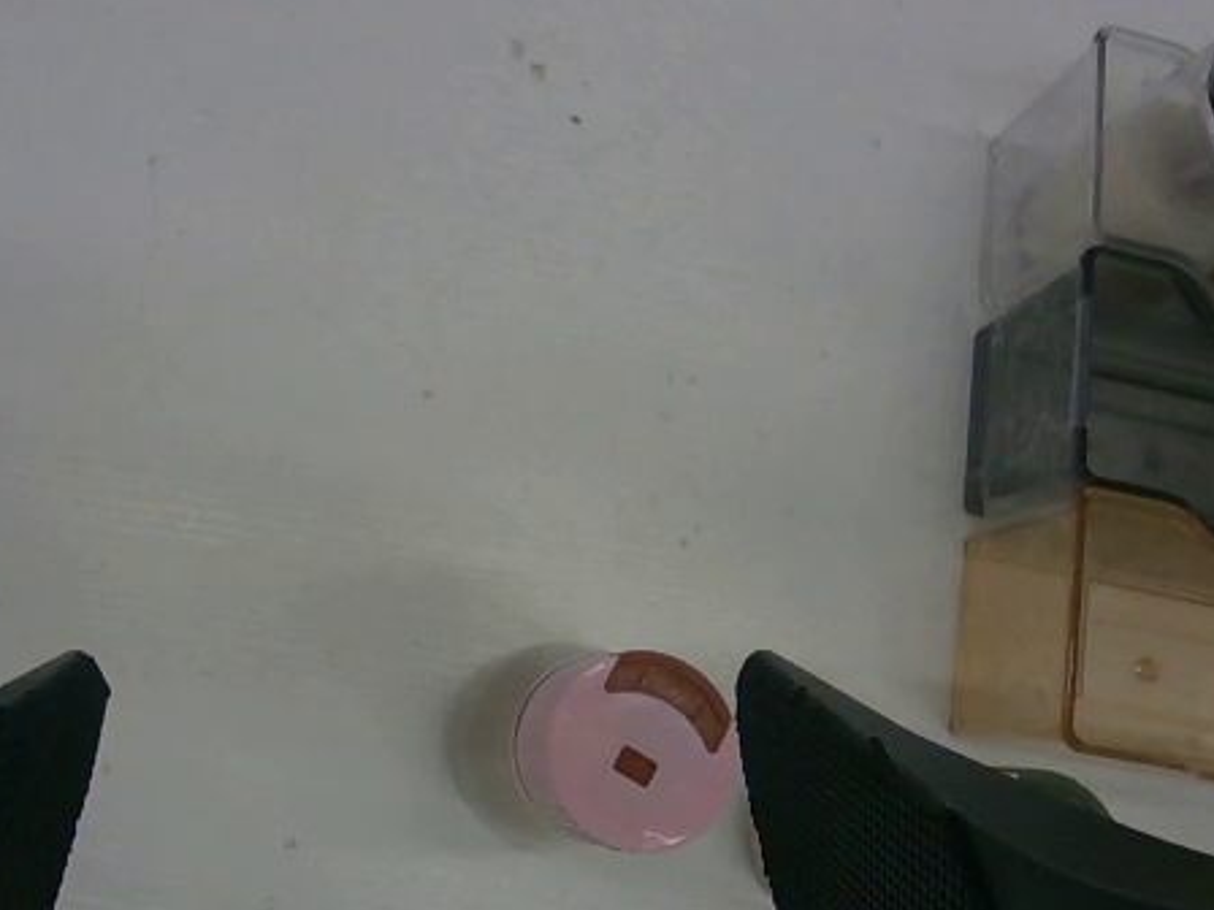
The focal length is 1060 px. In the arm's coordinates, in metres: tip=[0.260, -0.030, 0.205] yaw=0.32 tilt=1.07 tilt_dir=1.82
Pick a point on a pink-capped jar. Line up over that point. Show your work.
Pink-capped jar: pixel (624, 751)
Spot straight below the gripper: (350, 760)
Offset right in the image ≈ 0.059 m
Offset up in the image ≈ -0.001 m
Image right, in the arm's axes = (cos(yaw), sin(yaw)) = (cos(0.32), sin(0.32)) = (0.949, 0.315)
Image up, in the arm's axes = (-sin(yaw), cos(yaw)) = (-0.315, 0.949)
Move = offset right × image right + offset up × image up = 0.059 × (0.949, 0.315) + (-0.001) × (-0.315, 0.949) = (0.056, 0.018) m
Target = tip + move = (0.260, -0.030) + (0.056, 0.018) = (0.316, -0.012) m
Length of the move = √(0.056² + 0.018²) = 0.059 m
Lined up before the move (within 0.02 m)? 0.059 ≥ 0.02, so no
